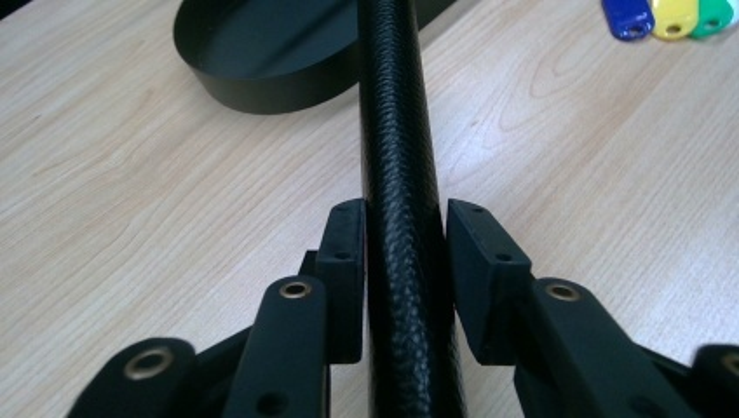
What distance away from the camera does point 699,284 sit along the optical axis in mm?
157

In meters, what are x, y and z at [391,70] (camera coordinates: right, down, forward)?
(0.008, -0.052, 0.141)

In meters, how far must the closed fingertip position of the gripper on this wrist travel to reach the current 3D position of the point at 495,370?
0.084

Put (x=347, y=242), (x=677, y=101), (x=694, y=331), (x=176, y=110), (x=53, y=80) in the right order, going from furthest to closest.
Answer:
(x=53, y=80), (x=176, y=110), (x=677, y=101), (x=694, y=331), (x=347, y=242)

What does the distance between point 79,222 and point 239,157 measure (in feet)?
0.351

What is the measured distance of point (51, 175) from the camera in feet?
0.841

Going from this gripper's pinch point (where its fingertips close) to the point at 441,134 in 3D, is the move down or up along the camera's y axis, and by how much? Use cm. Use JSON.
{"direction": "up", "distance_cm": 5.0}

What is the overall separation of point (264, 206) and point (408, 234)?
13.5cm

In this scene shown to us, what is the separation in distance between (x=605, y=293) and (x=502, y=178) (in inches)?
2.77

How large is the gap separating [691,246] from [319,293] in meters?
0.177

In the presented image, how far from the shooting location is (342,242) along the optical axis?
0.278ft

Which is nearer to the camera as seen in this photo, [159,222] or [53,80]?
[159,222]

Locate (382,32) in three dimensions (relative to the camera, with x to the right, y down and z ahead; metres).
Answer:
(0.005, -0.073, 0.156)

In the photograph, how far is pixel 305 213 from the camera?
0.679 feet

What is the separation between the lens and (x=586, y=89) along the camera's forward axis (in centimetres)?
21.2

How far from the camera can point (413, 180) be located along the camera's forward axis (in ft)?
0.365

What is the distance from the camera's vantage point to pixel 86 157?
25.8cm

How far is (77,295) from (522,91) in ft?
0.907

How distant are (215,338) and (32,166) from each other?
204 millimetres

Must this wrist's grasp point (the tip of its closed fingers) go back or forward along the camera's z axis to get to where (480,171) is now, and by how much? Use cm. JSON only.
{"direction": "forward", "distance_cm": 8.6}

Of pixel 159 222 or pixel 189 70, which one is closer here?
pixel 159 222

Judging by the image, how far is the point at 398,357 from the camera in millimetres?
84

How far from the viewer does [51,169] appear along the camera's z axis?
259 mm

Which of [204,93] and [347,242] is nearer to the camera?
[347,242]

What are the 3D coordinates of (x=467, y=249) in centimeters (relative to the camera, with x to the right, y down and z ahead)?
(2.3, 0.9, 8.7)

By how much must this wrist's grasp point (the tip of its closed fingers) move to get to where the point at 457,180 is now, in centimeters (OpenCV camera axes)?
(3.7, -2.3, 8.6)

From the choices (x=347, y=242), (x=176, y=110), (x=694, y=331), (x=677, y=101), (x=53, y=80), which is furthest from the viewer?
(x=53, y=80)
